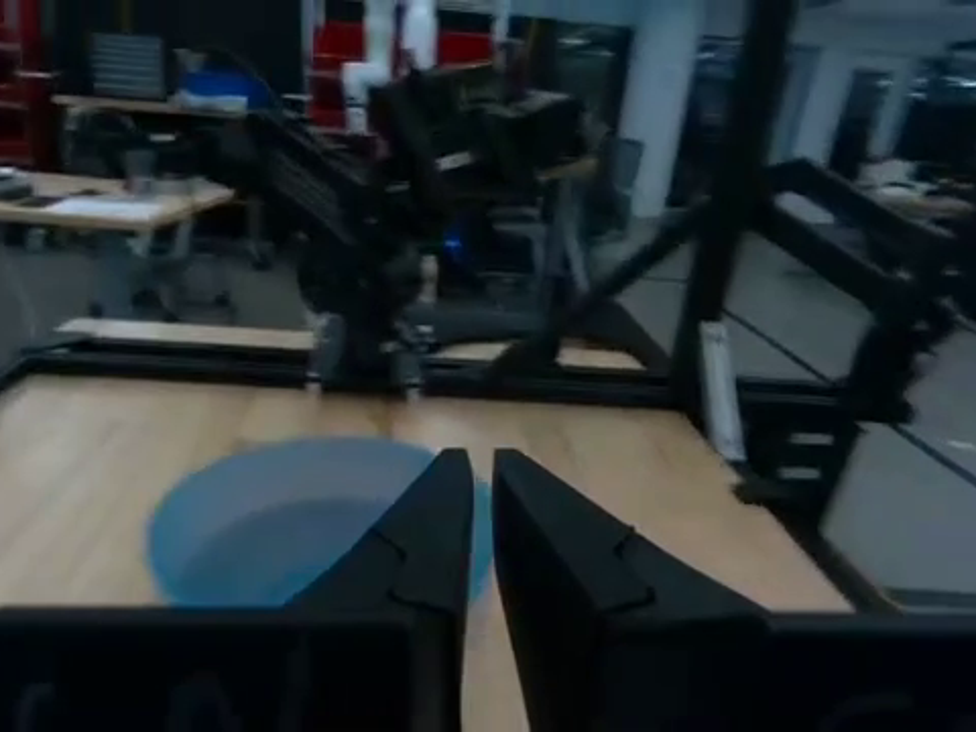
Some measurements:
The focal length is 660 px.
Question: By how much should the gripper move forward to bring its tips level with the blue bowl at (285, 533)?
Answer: In the pointing direction, the distance still to close between the jaws and the blue bowl is 23.3 centimetres.

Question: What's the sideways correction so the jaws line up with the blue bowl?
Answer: The left/right gap between the gripper fingers and the blue bowl measures 9.7 centimetres to the left.

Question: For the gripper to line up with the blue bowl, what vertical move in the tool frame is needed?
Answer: According to the wrist camera, the blue bowl sits relative to the claw's center line at 16.5 centimetres down.

